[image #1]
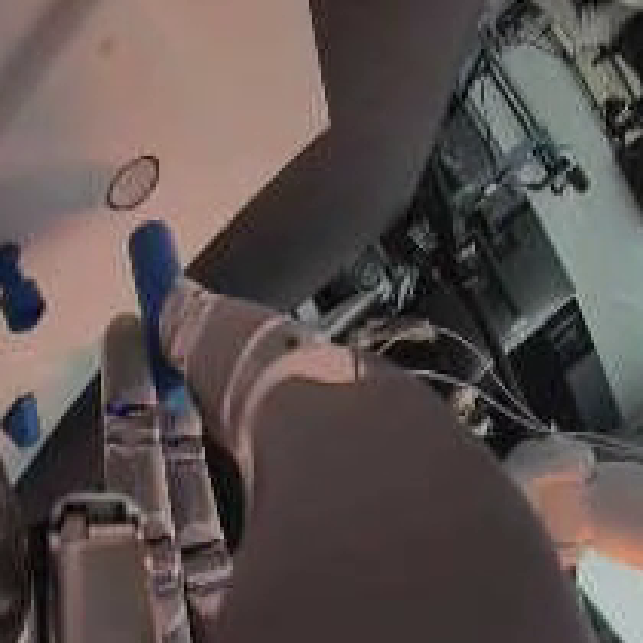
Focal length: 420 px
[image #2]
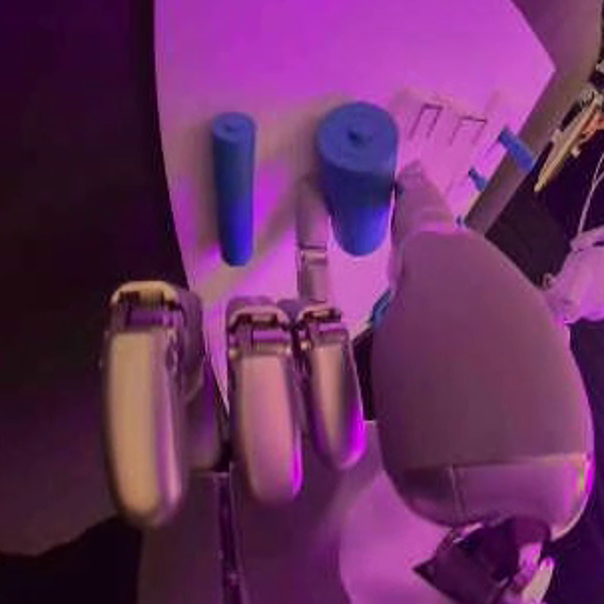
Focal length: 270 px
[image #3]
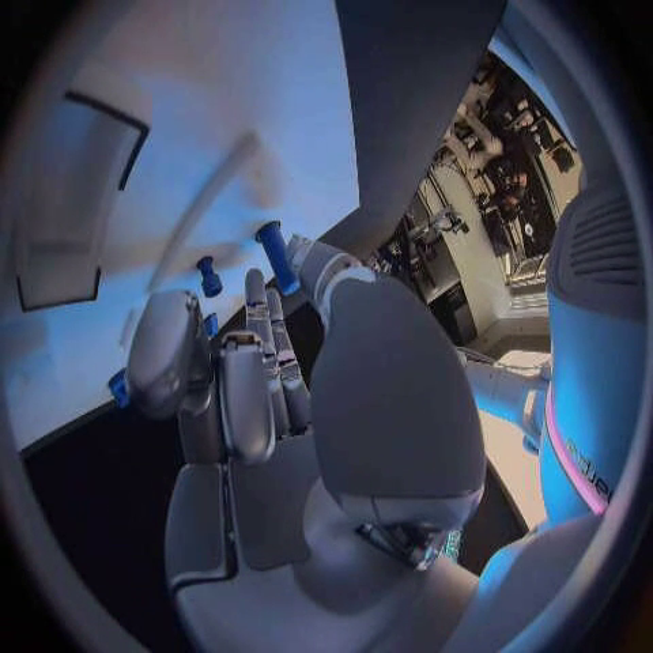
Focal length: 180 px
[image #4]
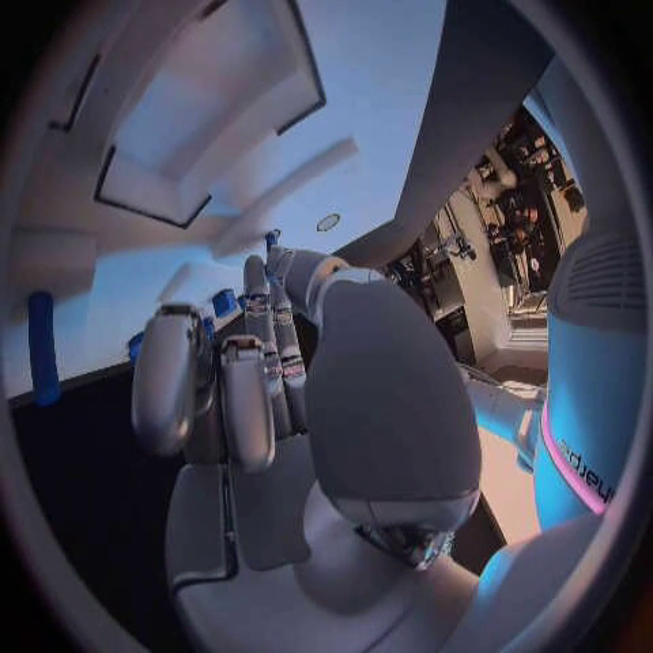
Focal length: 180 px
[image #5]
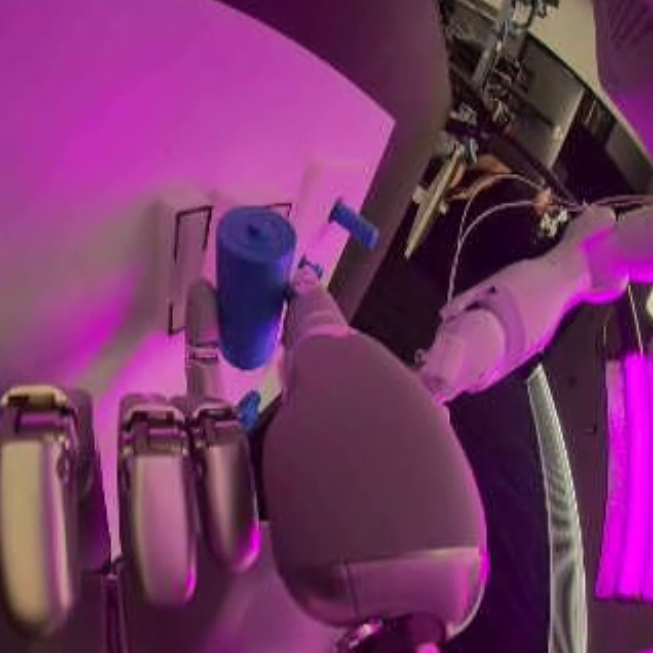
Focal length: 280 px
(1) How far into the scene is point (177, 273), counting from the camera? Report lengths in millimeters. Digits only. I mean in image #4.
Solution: 106
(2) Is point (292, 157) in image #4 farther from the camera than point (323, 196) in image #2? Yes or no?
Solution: No.
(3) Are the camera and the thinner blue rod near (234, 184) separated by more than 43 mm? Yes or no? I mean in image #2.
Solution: Yes.
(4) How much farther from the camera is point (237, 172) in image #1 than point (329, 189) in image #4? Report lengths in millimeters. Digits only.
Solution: 93
